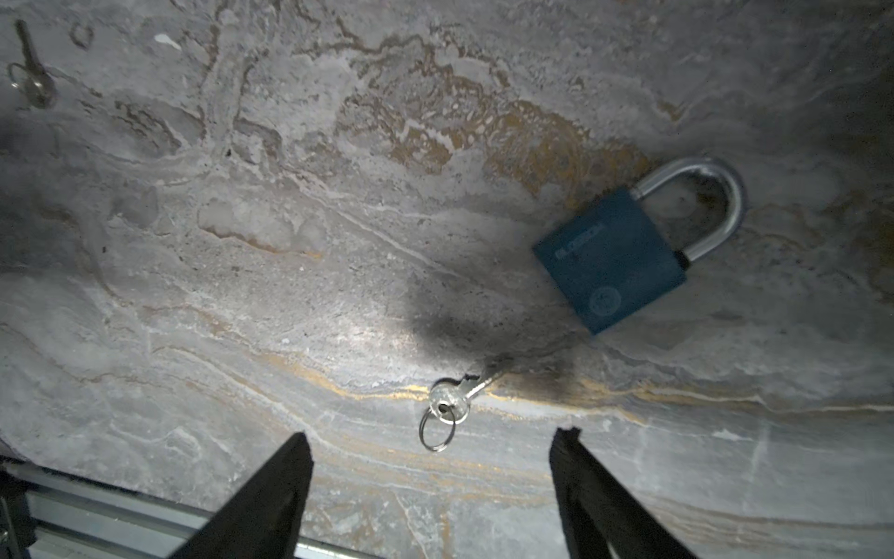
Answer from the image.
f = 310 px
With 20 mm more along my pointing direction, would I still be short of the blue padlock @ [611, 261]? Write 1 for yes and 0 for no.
1
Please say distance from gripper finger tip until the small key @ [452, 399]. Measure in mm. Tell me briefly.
49 mm, roughly.
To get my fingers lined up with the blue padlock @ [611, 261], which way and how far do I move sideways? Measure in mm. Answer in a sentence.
It's 62 mm to the right.
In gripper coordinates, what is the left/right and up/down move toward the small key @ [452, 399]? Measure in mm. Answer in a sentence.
It's 11 mm to the right and 25 mm down.
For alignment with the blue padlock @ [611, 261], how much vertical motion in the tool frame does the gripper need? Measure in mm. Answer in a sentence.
Shift 43 mm up to line up.
